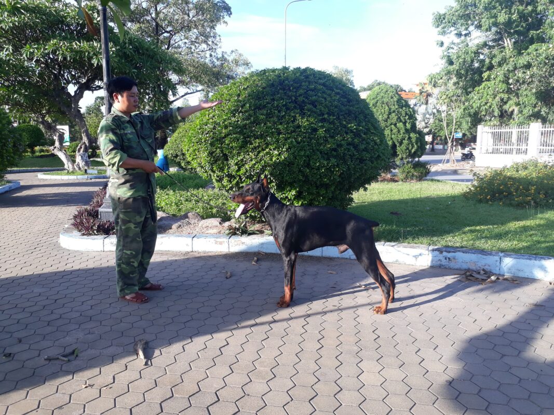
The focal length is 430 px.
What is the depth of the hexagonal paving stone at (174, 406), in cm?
197.3
